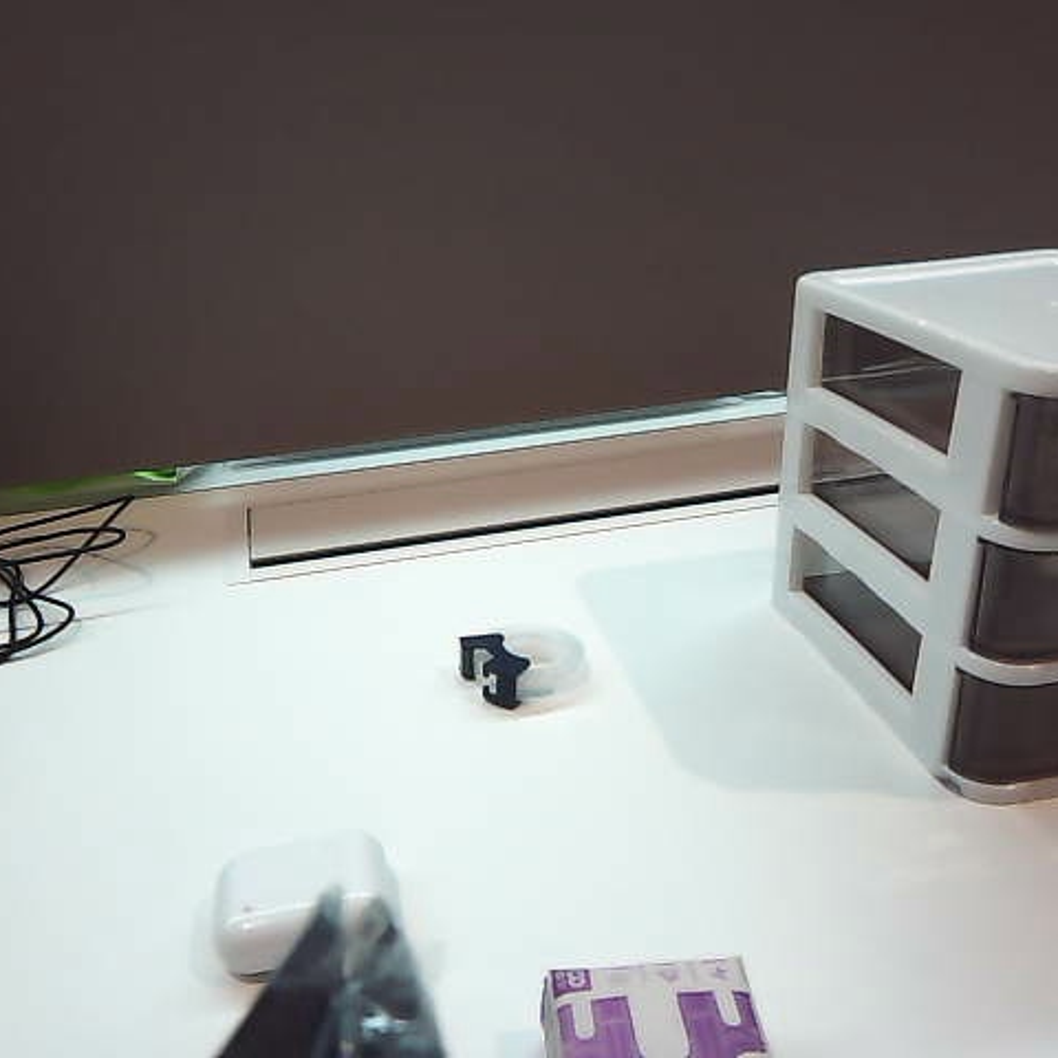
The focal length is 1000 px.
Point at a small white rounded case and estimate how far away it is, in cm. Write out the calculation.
Position in the image: (305, 900)
Edges: (212, 934), (386, 864)
Span in the image = √((386 - 212)² + (934 - 864)²) = 188 px
Real span ≈ 5.7 cm
Distance from the camera = focal length · real span / span in the image = 1000 · 5.7 / 188 = 30.3 cm
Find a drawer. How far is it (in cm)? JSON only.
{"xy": [975, 519], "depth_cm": 33.2}
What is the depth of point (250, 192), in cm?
60.2
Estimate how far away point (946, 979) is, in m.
0.29
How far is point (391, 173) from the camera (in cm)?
61.2
